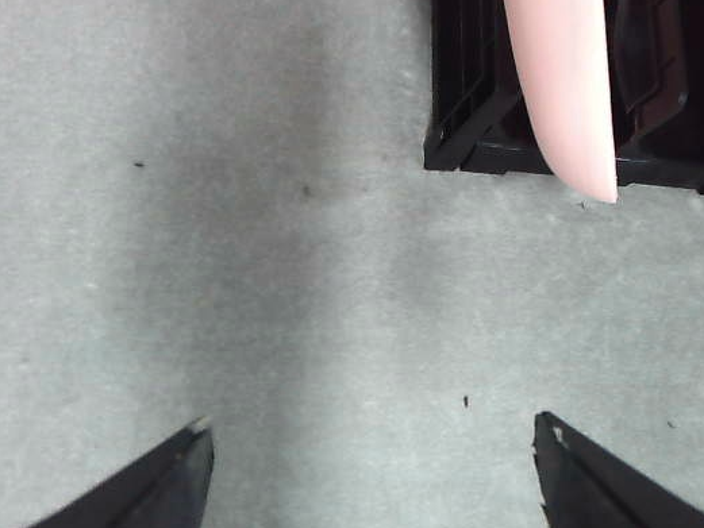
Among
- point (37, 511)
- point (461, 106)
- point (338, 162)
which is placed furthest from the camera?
point (338, 162)

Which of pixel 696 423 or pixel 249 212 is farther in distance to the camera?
pixel 696 423

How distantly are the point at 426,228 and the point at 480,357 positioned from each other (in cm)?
6.7

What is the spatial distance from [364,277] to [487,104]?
0.307 ft

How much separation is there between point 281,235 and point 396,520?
136 millimetres

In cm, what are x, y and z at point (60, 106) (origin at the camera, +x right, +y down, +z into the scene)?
(-12.6, -6.8, 27.5)

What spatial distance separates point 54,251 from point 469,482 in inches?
8.07

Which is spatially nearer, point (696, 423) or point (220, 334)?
point (220, 334)

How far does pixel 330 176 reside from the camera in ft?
0.962

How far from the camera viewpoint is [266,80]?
298 mm

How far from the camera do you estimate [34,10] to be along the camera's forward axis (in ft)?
0.926

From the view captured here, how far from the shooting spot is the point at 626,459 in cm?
29.1

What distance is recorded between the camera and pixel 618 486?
0.088 metres

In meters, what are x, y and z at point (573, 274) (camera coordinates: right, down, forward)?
(0.113, 0.006, 0.309)

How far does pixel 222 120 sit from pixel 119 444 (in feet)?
0.486

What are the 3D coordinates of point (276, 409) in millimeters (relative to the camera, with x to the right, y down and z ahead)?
(-32, 63, 263)

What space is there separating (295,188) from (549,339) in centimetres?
14.3

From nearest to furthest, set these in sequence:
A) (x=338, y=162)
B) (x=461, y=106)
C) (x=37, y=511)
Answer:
(x=37, y=511)
(x=461, y=106)
(x=338, y=162)

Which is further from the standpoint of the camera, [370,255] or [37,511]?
[370,255]

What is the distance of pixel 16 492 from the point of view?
23.6cm

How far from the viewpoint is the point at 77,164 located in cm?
27.0

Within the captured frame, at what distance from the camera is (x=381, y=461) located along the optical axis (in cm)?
26.8

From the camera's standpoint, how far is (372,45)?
0.316 m
